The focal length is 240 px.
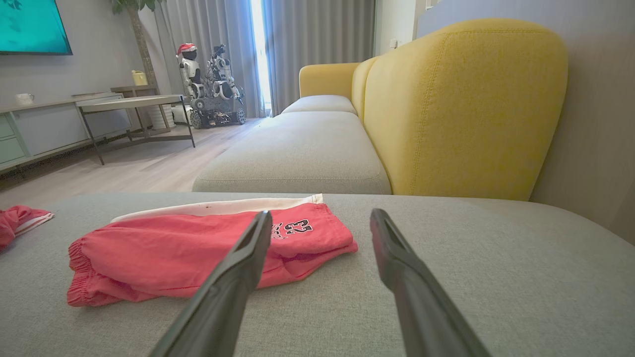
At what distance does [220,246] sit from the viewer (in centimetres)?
23.5

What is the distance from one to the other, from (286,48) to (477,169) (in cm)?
353.9

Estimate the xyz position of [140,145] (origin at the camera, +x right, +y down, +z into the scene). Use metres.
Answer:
(-1.800, -0.537, 2.447)

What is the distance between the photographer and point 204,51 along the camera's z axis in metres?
3.424

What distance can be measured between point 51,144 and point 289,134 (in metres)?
2.137

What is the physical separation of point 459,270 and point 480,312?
5.2cm

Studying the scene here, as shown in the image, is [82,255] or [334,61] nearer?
[82,255]

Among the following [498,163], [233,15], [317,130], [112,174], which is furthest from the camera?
[233,15]

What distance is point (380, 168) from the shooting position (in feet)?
2.293

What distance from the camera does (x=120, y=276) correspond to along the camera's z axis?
0.227 m

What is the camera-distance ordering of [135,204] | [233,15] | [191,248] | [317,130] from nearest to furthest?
[191,248] → [135,204] → [317,130] → [233,15]

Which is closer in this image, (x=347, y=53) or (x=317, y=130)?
(x=317, y=130)

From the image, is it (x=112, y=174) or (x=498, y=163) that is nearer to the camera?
(x=498, y=163)

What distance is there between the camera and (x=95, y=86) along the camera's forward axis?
2.456m

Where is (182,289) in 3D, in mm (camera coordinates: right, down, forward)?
(-126, 85, 226)

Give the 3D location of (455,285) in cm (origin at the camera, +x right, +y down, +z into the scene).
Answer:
(13.9, 8.9, 24.5)

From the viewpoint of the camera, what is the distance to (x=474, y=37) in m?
0.452

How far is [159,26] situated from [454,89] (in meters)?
4.366

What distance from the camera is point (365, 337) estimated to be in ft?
0.660

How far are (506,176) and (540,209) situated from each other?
15.0 centimetres

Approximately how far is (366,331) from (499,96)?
0.517 m

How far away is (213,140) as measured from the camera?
2.501m

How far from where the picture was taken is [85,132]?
2.070 metres
